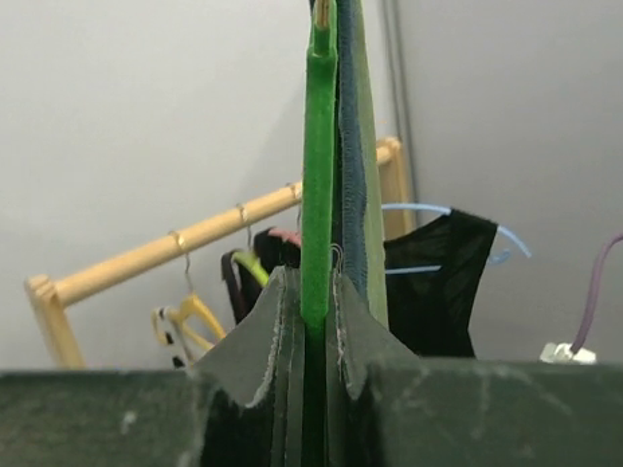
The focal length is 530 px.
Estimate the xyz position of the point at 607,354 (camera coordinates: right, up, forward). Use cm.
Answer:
(55.3, -22.7, 97.5)

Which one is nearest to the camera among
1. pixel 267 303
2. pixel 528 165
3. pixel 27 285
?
pixel 267 303

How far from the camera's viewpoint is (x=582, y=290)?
0.967 m

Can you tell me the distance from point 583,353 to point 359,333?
473 millimetres

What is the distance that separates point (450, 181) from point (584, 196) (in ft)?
0.946

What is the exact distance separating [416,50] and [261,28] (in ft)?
1.135

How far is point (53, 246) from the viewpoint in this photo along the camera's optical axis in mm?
763

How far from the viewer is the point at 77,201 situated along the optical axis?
772 mm

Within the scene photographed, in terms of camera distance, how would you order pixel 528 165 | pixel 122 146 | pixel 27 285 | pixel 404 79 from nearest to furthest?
pixel 27 285 < pixel 122 146 < pixel 528 165 < pixel 404 79

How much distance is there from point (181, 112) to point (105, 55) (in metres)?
0.142

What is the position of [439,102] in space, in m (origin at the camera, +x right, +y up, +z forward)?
(0.264, 0.270, 1.070)

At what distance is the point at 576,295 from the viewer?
982 mm

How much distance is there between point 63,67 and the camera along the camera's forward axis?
722 mm

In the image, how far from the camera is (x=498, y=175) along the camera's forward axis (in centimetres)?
102.1

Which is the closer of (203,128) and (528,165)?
(203,128)

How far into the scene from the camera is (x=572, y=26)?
812 mm

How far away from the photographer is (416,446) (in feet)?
0.105

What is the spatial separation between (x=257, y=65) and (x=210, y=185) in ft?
0.749

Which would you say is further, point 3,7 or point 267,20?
point 267,20

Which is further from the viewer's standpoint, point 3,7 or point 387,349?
point 3,7

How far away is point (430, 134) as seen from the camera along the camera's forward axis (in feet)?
3.672

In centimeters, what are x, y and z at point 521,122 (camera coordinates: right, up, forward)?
(38.3, 20.2, 94.2)

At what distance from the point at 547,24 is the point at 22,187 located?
2.761ft
